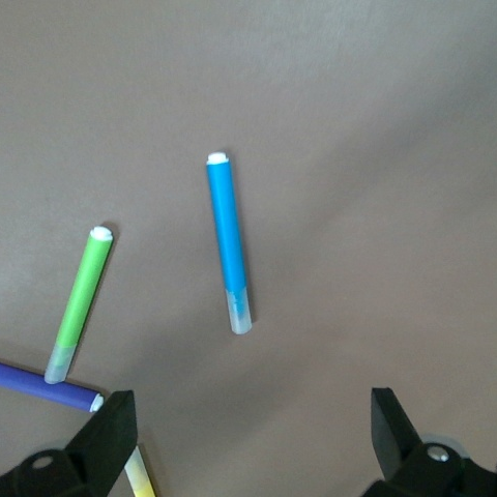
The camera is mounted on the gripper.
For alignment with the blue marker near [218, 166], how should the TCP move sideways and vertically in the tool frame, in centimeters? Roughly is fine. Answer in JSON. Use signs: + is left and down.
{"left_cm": 3, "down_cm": -10}
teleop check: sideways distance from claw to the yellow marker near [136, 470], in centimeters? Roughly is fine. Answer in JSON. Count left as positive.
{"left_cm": 11}
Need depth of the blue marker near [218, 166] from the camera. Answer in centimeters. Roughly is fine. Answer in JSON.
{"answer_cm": 27}
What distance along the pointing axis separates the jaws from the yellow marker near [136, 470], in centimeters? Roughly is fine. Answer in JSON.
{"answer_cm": 16}
